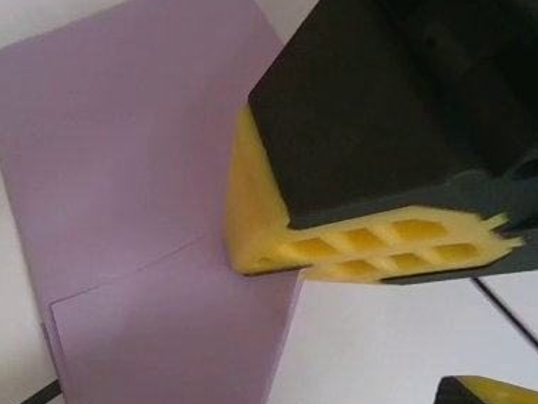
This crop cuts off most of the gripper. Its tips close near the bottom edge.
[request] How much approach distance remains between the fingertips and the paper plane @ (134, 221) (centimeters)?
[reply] 9.3 centimeters.
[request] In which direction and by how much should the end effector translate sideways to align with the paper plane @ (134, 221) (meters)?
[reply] 0.024 meters left.
